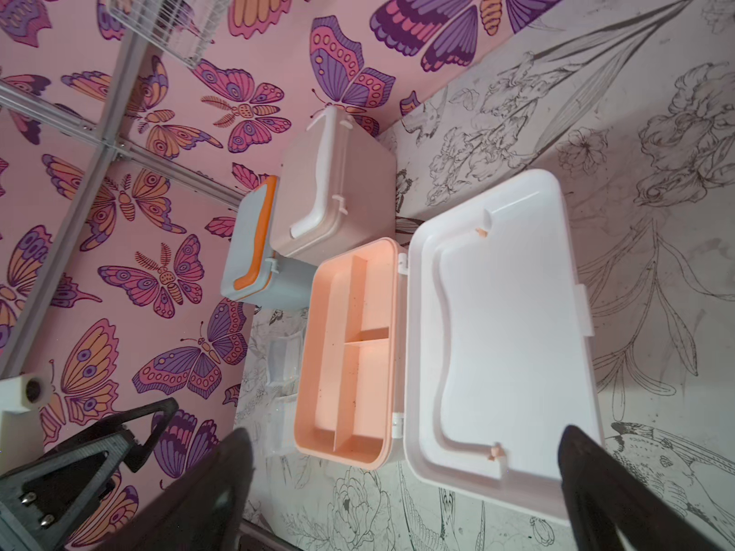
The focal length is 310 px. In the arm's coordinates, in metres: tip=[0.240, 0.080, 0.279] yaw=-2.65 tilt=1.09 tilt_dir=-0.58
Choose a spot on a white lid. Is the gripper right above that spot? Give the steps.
White lid: at (500, 377)
Spot straight below the gripper: (608, 431)
Gap right in the image: about -0.036 m
Gap up in the image: about 0.034 m
Image right, in the arm's axes = (cos(yaw), sin(yaw)) = (cos(-2.65), sin(-2.65)) = (-0.882, -0.472)
Image up, in the arm's axes = (-sin(yaw), cos(yaw)) = (0.472, -0.882)
Move = gap right * image right + gap up * image up = -0.036 * (-0.882, -0.472) + 0.034 * (0.472, -0.882) = (0.048, -0.013) m
Target = tip + move = (0.240, 0.080) + (0.048, -0.013) = (0.288, 0.067) m
Length of the move = sqrt(0.048^2 + (-0.013)^2) = 0.050 m
Lined up (within 0.02 m)? 0.050 >= 0.02, so no
